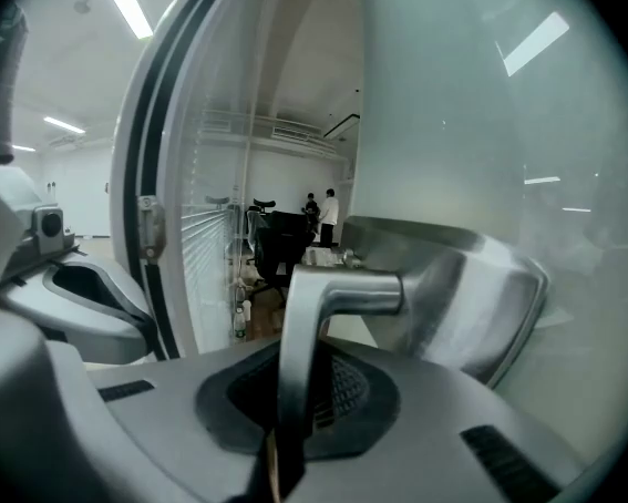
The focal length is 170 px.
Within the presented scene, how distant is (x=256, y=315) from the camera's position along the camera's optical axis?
1.615m

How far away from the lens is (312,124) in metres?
3.935

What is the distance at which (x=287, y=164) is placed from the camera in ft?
15.494

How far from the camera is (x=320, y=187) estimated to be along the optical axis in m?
5.227

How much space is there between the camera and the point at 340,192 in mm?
5465

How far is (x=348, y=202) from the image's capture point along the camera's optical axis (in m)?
5.398

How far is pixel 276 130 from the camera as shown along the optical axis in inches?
151.82

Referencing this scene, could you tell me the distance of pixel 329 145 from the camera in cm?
451.7

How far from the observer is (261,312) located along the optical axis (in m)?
1.660

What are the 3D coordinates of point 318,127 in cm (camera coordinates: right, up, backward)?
(17.5, 341.7, -400.0)

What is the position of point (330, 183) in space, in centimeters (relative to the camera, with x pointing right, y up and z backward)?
(57.1, 226.1, -530.5)

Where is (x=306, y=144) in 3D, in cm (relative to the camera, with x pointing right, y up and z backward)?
(-18.3, 310.0, -433.7)
